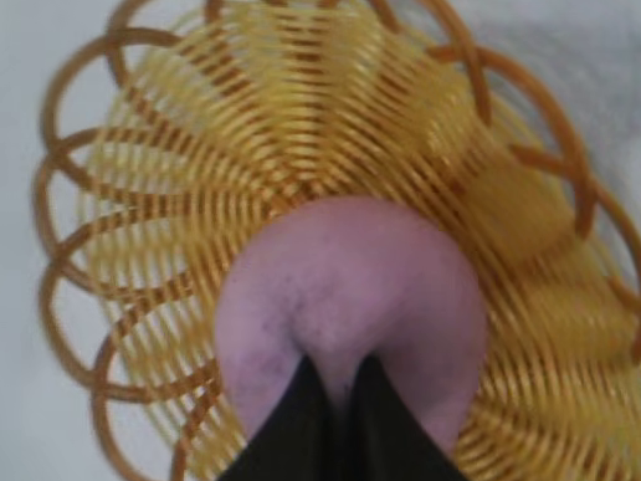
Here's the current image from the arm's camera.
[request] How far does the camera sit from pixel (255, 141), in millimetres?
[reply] 180 millimetres.
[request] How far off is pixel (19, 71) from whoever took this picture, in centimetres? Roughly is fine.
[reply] I'd say 22 centimetres.
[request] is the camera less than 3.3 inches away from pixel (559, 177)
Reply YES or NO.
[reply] NO
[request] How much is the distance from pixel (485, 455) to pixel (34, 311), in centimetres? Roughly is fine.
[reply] I get 16 centimetres.
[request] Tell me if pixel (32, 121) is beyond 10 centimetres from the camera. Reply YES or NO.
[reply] YES
